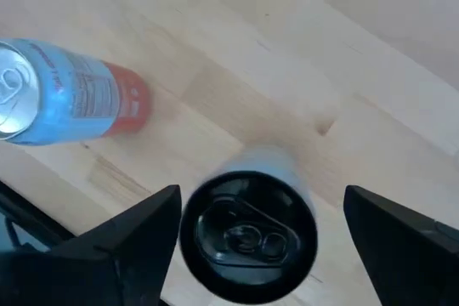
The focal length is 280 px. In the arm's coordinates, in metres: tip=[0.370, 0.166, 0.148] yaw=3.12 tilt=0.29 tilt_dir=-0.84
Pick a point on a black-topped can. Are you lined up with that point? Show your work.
Black-topped can: at (248, 234)
Where the gripper would land: (268, 199)
Offset right in the picture ~ -0.007 m
Offset up in the picture ~ -0.012 m
Picture right, in the arm's axes = (cos(yaw), sin(yaw)) = (cos(3.12), sin(3.12)) = (-1.000, 0.022)
Picture up, in the arm's axes = (-sin(yaw), cos(yaw)) = (-0.022, -1.000)
Move = offset right * picture right + offset up * picture up = -0.007 * (-1.000, 0.022) + (-0.012) * (-0.022, -1.000) = (0.007, 0.012) m
Target = tip + move = (0.370, 0.166) + (0.007, 0.012) = (0.377, 0.178) m
Distance to move = sqrt(0.007**2 + 0.012**2) = 0.014 m
Lined up (within 0.02 m)? 0.014 < 0.02, so yes
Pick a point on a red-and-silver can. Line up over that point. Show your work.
Red-and-silver can: at (51, 93)
Where the gripper would land: (268, 199)
Offset right in the picture ~ -0.126 m
Offset up in the picture ~ 0.044 m
Picture right, in the arm's axes = (cos(yaw), sin(yaw)) = (cos(3.12), sin(3.12)) = (-1.000, 0.022)
Picture up, in the arm's axes = (-sin(yaw), cos(yaw)) = (-0.022, -1.000)
Move = offset right * picture right + offset up * picture up = -0.126 * (-1.000, 0.022) + 0.044 * (-0.022, -1.000) = (0.125, -0.047) m
Target = tip + move = (0.370, 0.166) + (0.125, -0.047) = (0.495, 0.119) m
Distance to move = sqrt(0.125**2 + (-0.047)**2) = 0.134 m
Lined up before moving (within 0.02 m)? 0.134 >= 0.02, so no
